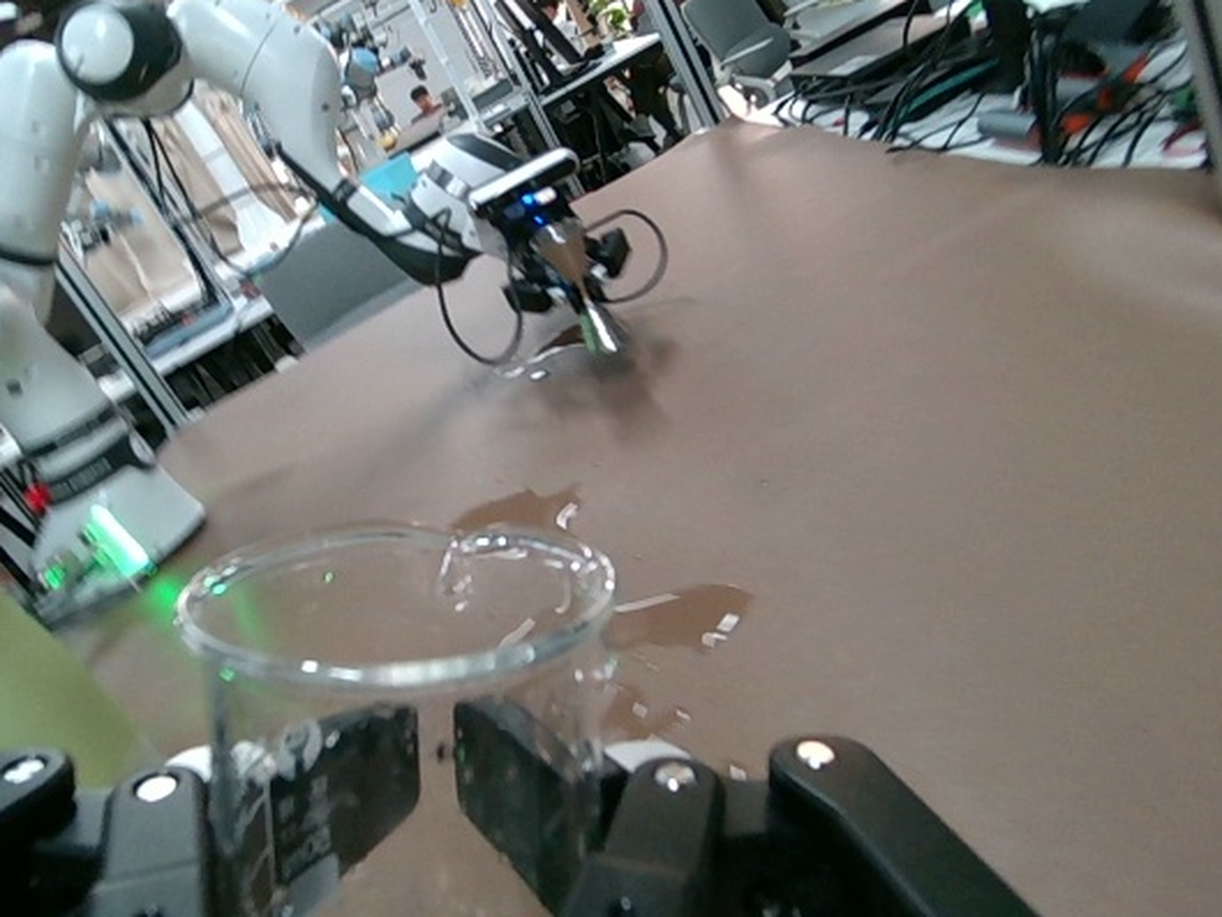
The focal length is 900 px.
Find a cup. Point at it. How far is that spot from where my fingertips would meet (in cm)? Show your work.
Where the fingertips would meet: pixel (443, 692), depth ~ 16.4 cm
Cup: pixel (407, 675), depth ~ 10.1 cm
Forward = object depth - fingertip depth = 10.1 - 16.4 = -6.3 cm
Right of the fingertips ~ 0.0 cm
Down from the fingertips ~ -2.5 cm
Straight-line distance = sqrt(forward**2 + right**2 + down**2) = sqrt((-6.3)**2 + 0.0**2 + (-2.5)**2) = 6.8 cm
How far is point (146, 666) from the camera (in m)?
0.816
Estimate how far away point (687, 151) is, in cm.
155.4
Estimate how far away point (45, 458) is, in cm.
99.1
